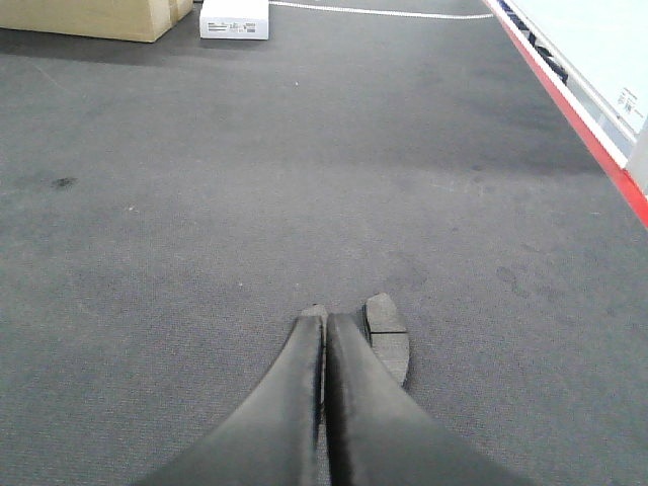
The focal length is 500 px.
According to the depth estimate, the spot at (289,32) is 109 centimeters from the camera.
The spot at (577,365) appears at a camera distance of 44 centimeters.
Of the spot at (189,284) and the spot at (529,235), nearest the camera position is the spot at (189,284).
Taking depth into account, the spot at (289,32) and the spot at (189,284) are 77 centimeters apart.
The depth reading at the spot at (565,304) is 50 centimeters.
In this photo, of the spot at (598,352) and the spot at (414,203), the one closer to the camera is the spot at (598,352).
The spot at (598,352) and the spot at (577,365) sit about 3 centimeters from each other.
